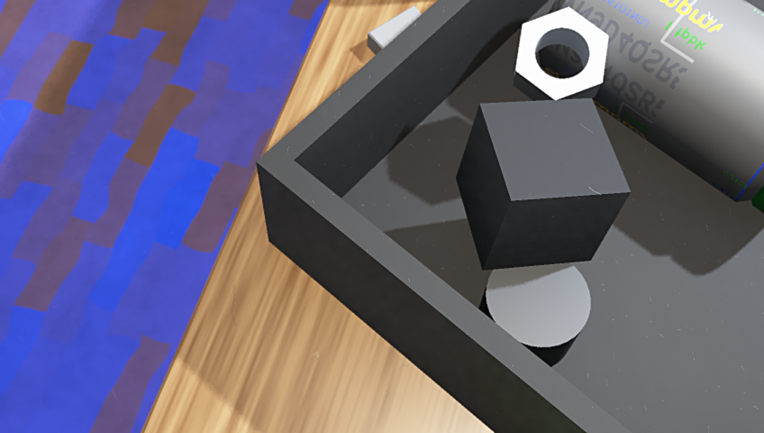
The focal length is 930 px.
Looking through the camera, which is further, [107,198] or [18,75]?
[18,75]

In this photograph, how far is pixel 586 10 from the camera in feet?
1.427

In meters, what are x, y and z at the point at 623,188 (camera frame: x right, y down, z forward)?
(0.097, -0.011, 0.373)

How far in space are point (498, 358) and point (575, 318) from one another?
64 millimetres

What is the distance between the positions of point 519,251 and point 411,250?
0.230ft

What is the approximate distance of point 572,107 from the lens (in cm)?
39.5

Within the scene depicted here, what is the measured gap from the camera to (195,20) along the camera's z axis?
4.195 feet

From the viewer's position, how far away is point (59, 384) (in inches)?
40.70

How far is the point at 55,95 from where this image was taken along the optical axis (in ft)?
3.979

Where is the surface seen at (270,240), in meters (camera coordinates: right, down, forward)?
(-0.054, 0.012, 0.448)

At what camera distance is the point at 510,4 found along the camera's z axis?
0.477 m

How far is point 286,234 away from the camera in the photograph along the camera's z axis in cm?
42.4

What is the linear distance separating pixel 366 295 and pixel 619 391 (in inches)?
4.87

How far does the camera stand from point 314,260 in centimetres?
42.1

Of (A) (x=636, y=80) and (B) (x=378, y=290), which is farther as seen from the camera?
(A) (x=636, y=80)

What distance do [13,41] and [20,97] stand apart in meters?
0.094

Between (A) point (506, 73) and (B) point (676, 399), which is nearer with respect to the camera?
(B) point (676, 399)

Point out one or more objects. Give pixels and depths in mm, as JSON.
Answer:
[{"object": "nut", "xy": [569, 36], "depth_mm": 428}]
